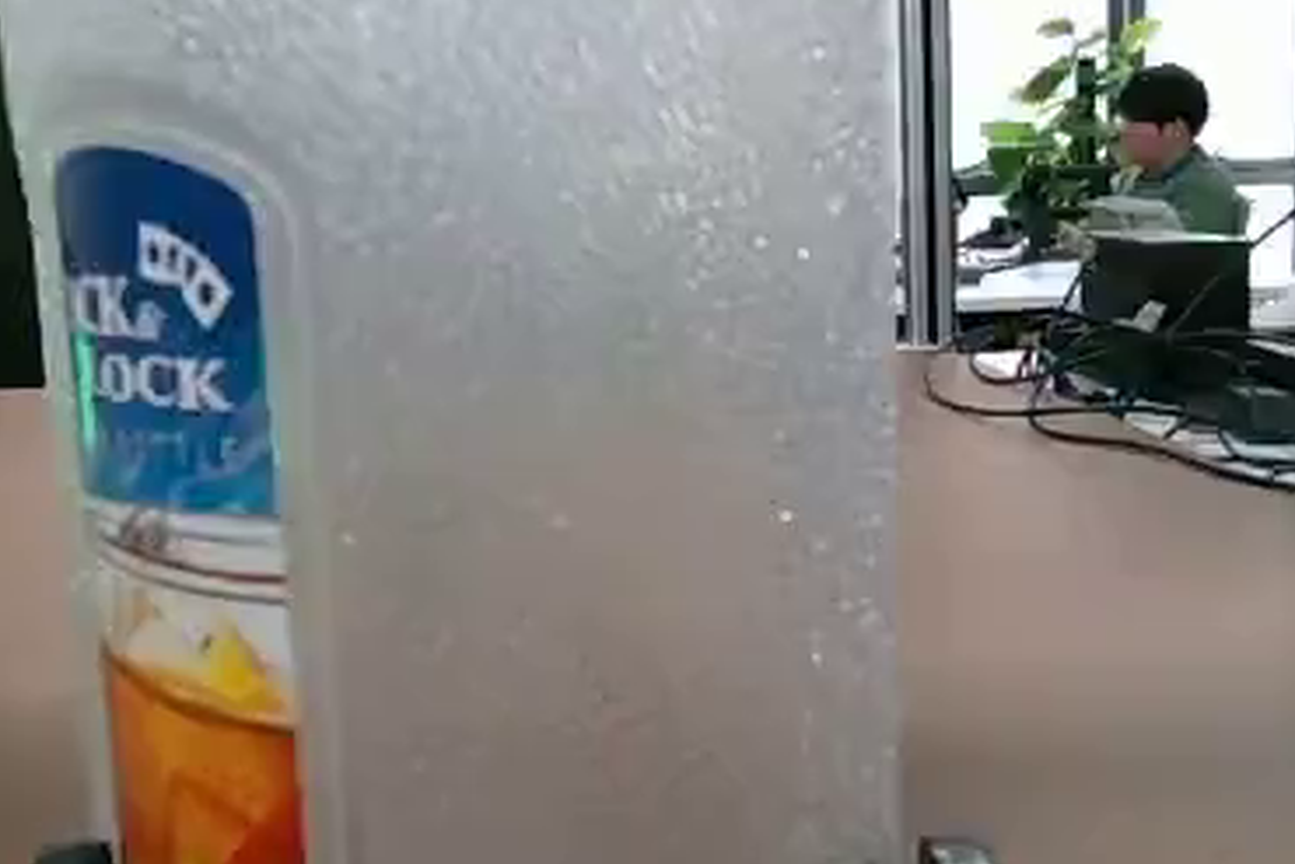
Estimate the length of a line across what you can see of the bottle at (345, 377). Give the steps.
True size ≈ 7.9 cm
Endpoints: (50, 386), (886, 363)
Size in the image = √((886 − 50)² + (386 − 363)²) = 836 px
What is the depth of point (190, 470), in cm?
11.5
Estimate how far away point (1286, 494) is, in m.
0.71
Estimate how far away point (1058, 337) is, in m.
1.21
